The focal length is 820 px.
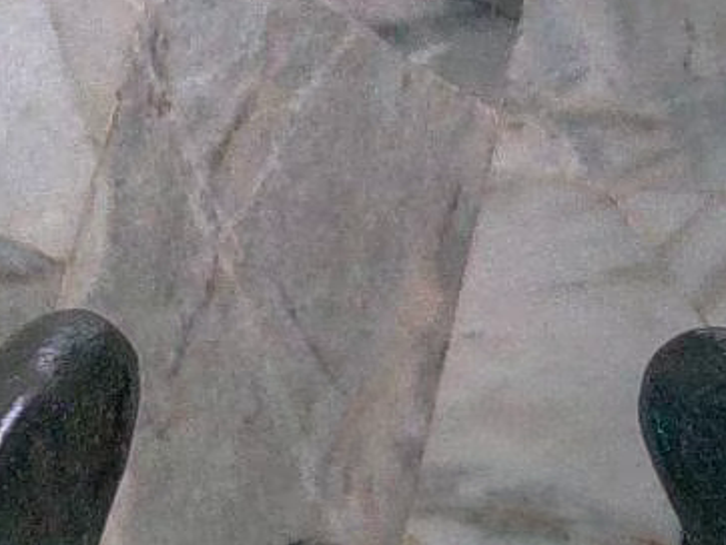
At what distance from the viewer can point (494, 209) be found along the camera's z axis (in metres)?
0.690

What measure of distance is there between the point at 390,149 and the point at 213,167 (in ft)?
0.482

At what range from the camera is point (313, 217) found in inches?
26.66

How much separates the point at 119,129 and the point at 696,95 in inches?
19.41

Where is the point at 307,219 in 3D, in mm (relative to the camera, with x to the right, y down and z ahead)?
(-45, -43, 676)

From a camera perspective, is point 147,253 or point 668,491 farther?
point 147,253

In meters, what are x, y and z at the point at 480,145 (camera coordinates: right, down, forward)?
(0.099, -0.106, 0.698)

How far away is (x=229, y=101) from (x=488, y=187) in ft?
0.746

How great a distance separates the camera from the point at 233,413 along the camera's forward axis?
0.649 metres

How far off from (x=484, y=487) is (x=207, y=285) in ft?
0.907

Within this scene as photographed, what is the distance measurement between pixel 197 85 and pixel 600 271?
1.214 feet

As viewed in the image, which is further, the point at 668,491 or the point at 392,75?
the point at 392,75

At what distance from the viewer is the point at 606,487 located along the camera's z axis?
663 millimetres

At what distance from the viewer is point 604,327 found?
0.683 m

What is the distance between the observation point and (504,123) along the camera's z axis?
2.305ft

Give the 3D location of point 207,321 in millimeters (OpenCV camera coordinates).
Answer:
(-125, 40, 659)

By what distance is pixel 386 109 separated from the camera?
0.696 m

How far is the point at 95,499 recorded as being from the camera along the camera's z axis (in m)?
0.087

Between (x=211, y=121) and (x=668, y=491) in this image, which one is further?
(x=211, y=121)

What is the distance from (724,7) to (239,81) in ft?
1.416

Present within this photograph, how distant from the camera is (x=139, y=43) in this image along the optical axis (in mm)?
689
